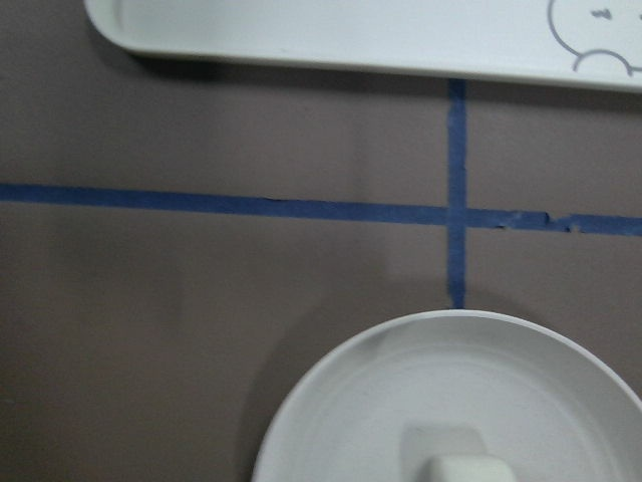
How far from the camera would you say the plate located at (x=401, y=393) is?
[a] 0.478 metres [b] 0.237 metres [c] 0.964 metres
b
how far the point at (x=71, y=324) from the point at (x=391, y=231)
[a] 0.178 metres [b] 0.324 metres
a
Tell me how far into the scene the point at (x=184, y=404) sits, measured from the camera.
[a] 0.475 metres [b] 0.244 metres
b
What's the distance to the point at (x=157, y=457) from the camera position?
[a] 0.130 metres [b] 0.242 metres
b
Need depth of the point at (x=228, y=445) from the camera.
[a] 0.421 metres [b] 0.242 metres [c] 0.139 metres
b
